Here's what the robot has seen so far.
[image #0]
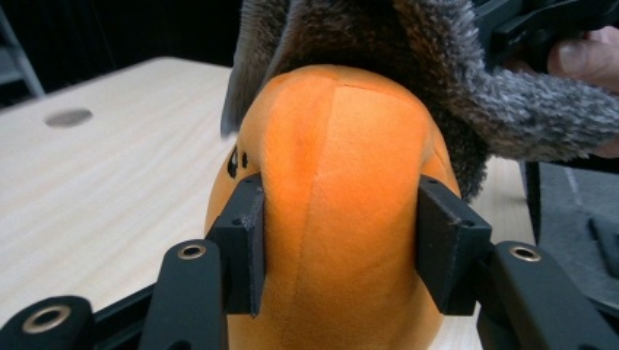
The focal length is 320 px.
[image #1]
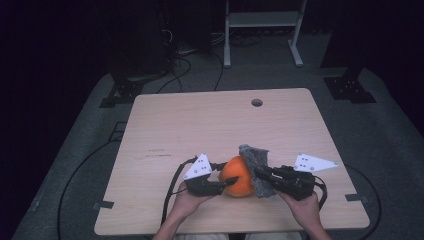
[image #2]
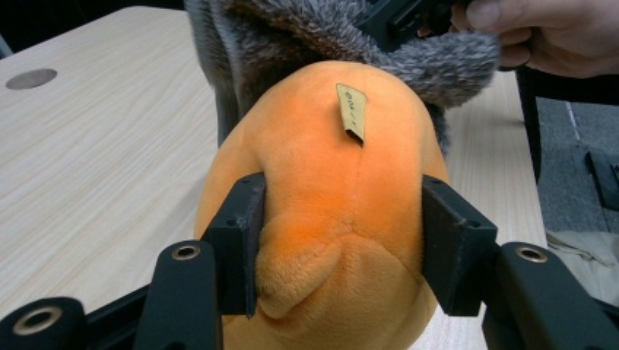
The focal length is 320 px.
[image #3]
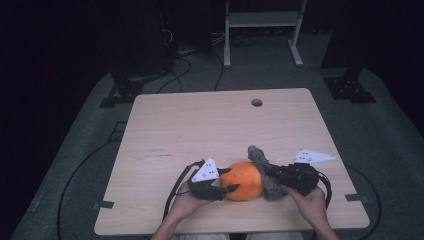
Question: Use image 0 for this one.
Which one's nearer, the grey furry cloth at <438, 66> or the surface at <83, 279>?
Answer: grey furry cloth at <438, 66>

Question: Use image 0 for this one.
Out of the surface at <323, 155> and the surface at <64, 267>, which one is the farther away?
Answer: surface at <64, 267>

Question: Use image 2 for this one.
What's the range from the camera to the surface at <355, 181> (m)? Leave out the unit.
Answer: 0.081

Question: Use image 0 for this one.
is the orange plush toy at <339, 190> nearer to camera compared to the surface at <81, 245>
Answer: yes

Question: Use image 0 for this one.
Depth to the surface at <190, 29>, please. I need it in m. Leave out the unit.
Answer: 1.273

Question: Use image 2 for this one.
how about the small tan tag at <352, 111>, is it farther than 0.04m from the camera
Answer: yes

